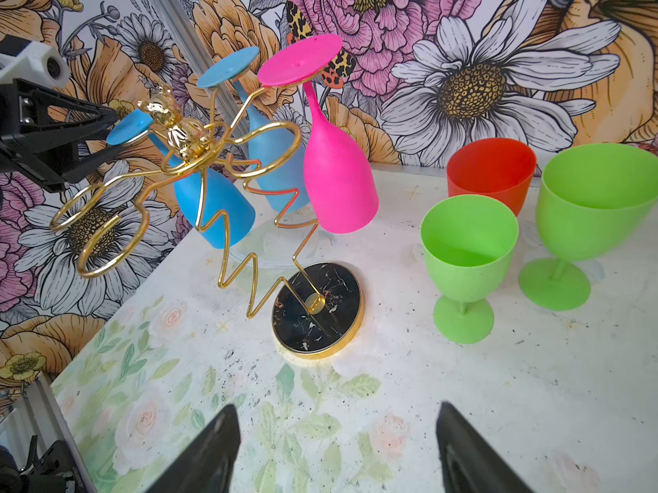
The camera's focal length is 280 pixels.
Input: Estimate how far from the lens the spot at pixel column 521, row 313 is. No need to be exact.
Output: 34 cm.
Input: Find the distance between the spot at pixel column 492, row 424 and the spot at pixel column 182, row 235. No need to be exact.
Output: 80 cm.
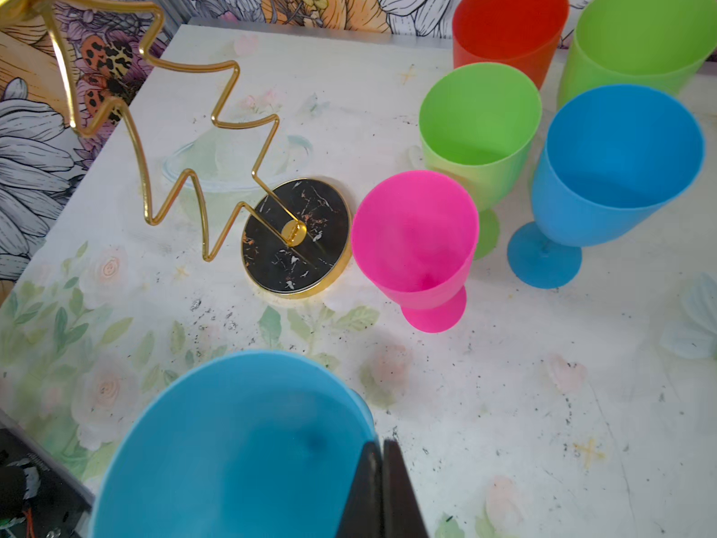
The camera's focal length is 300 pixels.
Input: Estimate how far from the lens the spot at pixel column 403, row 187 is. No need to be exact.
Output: 22 cm.
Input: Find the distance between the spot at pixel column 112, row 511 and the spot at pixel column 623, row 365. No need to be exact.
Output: 37 cm.
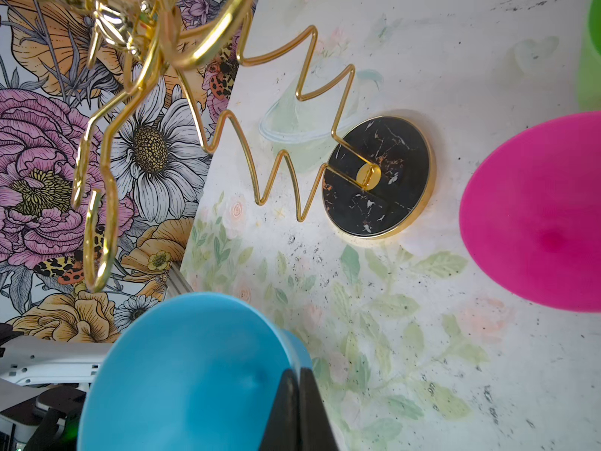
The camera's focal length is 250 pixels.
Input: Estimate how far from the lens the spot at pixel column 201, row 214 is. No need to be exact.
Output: 67 cm.
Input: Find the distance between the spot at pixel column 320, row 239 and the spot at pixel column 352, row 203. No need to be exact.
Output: 8 cm.
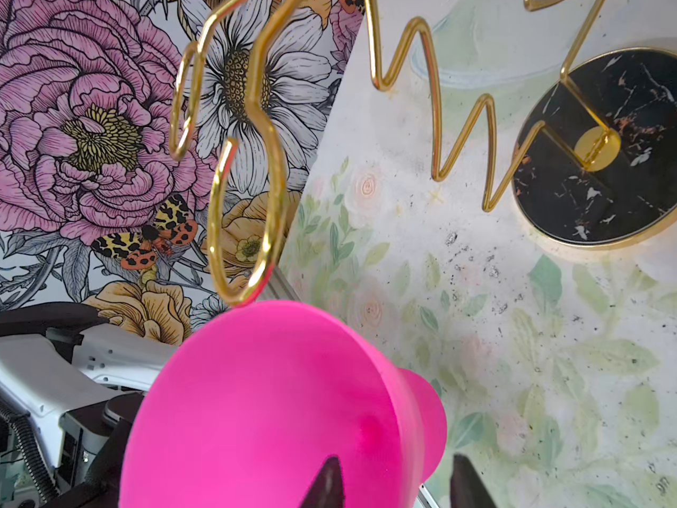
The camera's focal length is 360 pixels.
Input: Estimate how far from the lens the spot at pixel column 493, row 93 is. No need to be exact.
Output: 39 cm.
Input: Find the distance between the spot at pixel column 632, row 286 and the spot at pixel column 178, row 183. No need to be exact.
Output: 67 cm.
